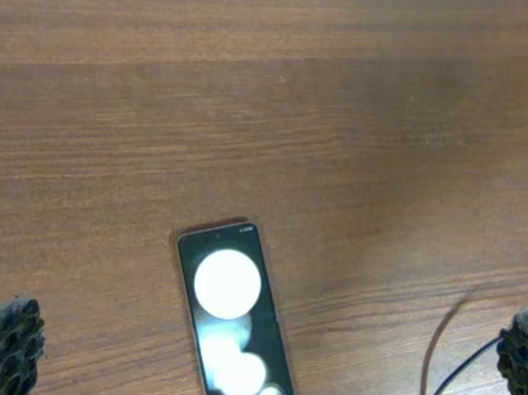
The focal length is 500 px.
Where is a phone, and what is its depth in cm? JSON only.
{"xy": [246, 380], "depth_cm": 40.9}
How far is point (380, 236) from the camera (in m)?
0.486
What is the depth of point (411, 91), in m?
0.545
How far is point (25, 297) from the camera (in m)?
0.383
